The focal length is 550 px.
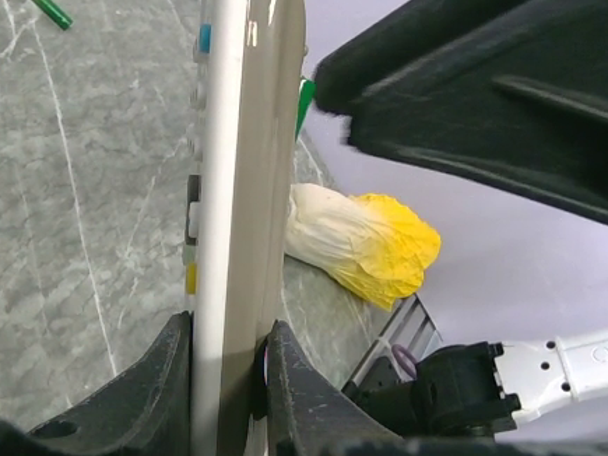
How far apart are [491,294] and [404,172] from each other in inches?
8.13

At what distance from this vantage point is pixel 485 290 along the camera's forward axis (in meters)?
0.775

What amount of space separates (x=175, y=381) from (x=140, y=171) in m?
0.379

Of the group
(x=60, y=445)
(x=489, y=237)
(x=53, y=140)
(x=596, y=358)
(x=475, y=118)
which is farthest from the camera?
(x=489, y=237)

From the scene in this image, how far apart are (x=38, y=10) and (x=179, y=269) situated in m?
0.241

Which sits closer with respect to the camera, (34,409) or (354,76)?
(354,76)

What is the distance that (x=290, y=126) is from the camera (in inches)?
4.80

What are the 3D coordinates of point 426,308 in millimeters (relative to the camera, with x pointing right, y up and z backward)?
(180, -119, -816)

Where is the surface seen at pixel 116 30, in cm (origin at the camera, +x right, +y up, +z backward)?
(-17.8, 18.7, -51.7)

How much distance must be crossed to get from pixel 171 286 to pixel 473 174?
0.321 m

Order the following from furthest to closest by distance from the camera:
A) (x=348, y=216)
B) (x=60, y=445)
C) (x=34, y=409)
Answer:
(x=348, y=216)
(x=34, y=409)
(x=60, y=445)

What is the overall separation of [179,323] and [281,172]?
45 millimetres

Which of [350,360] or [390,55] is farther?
[350,360]

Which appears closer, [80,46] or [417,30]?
[417,30]

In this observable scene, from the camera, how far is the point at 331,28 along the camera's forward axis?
761mm

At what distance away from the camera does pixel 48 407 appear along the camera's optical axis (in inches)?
11.73

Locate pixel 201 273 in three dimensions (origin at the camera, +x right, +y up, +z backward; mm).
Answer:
(-22, -10, -115)

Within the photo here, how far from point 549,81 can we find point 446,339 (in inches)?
28.51

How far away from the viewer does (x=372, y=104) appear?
0.131 meters

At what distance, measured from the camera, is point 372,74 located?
154 mm

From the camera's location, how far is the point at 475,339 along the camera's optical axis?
80.0cm

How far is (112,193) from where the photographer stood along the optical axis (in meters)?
0.416

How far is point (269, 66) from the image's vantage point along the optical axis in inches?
4.34
